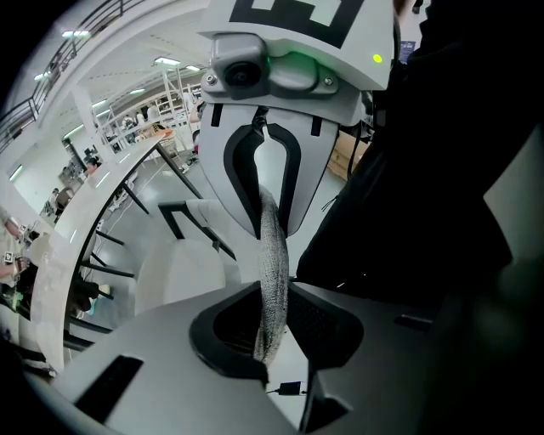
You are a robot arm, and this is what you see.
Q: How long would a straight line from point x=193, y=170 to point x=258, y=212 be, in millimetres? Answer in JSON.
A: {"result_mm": 1931}
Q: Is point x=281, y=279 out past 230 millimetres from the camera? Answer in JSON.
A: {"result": false}
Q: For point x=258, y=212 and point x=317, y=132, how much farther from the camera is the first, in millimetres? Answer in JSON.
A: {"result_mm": 31}
